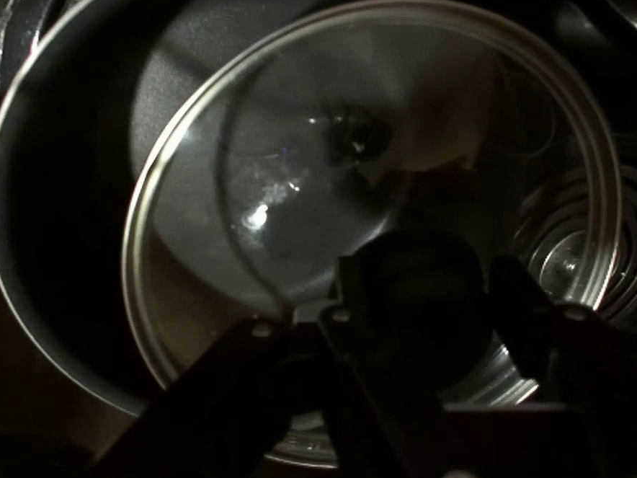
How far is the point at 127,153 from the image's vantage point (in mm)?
256

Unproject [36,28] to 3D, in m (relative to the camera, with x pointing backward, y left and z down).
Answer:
(-0.232, 0.121, -0.091)

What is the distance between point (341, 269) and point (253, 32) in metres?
0.14

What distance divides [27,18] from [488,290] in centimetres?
21.9

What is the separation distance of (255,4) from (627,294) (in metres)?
0.33

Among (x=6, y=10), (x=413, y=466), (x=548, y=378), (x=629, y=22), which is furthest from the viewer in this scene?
(x=629, y=22)

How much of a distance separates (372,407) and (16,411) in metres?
0.30

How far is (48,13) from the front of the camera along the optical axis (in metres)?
0.23

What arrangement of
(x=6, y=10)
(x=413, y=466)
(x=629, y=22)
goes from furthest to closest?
(x=629, y=22), (x=6, y=10), (x=413, y=466)

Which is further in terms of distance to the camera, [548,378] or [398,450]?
[548,378]

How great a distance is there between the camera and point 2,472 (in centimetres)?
32.7

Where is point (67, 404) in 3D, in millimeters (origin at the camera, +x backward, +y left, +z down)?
(-319, 149, 99)

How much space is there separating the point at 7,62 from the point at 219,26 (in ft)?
0.30

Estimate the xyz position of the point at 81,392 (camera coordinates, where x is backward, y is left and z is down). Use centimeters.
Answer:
(-31.9, 14.1, 9.1)

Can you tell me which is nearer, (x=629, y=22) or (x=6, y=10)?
(x=6, y=10)

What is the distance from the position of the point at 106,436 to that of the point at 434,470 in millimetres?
319

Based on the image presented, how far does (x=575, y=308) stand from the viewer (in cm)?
13.0

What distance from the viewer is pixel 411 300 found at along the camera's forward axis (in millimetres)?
151

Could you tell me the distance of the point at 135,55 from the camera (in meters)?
0.24

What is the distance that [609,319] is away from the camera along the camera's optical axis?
38.9 centimetres

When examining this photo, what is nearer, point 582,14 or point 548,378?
point 548,378

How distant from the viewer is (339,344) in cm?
11.5

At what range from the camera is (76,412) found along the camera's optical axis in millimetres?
323
